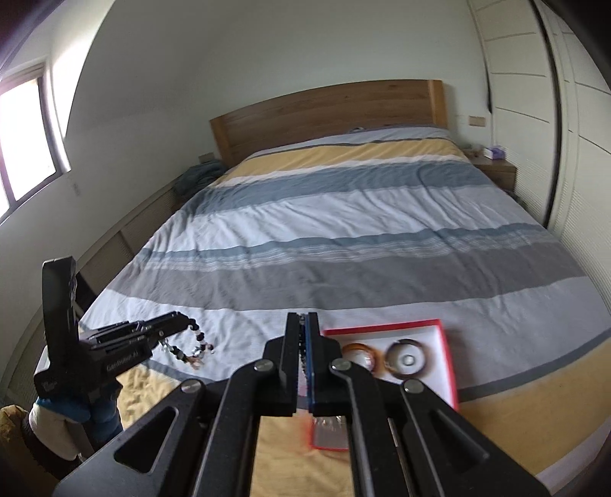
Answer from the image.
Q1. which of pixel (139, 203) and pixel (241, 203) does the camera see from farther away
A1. Pixel (139, 203)

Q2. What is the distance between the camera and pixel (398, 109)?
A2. 1.33 metres

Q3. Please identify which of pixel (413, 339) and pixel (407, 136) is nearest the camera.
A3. Pixel (413, 339)

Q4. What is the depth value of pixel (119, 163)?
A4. 1.21 metres

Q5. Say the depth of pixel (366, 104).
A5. 1.36 metres

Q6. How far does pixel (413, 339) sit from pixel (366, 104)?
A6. 1.61 metres

